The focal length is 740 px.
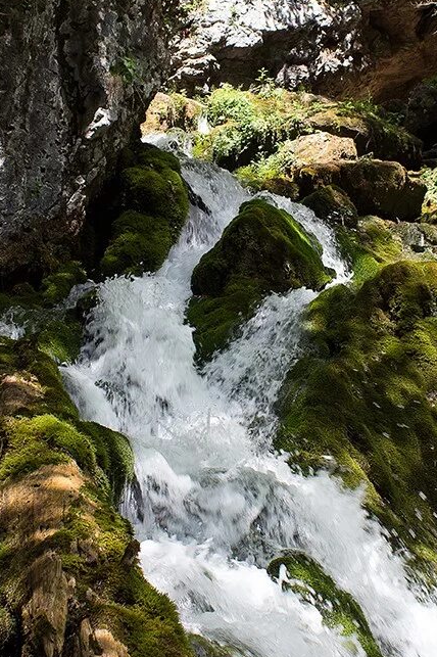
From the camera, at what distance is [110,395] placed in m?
7.98

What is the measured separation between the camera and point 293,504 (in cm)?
617

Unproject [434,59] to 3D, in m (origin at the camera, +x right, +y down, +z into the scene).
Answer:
(6.24, -7.76, 20.47)

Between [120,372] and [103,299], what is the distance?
1.21 metres

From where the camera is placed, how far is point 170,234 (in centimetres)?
1173

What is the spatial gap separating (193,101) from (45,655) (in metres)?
15.9

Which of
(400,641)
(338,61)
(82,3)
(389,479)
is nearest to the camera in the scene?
(400,641)

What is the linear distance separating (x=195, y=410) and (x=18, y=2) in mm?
5797

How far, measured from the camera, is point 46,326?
28.4 ft

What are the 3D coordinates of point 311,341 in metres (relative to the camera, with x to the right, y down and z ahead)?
(1.04, 0.14, 8.23)

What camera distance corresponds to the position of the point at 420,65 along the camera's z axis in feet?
68.3

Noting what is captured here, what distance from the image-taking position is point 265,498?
6.11 m

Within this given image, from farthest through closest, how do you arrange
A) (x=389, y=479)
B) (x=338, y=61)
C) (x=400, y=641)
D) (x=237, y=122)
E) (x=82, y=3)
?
(x=338, y=61)
(x=237, y=122)
(x=82, y=3)
(x=389, y=479)
(x=400, y=641)

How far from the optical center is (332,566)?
5878 millimetres

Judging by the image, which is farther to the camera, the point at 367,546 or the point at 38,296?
the point at 38,296

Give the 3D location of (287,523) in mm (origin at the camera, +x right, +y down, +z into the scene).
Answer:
(554, 1540, 6030)

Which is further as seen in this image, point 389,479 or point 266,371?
point 266,371

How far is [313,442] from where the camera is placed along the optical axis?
688cm

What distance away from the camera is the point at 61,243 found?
34.2ft

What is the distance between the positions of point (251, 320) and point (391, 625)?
427 centimetres

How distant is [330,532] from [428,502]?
1.30 metres

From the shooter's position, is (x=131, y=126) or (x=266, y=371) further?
(x=131, y=126)

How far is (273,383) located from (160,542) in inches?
110
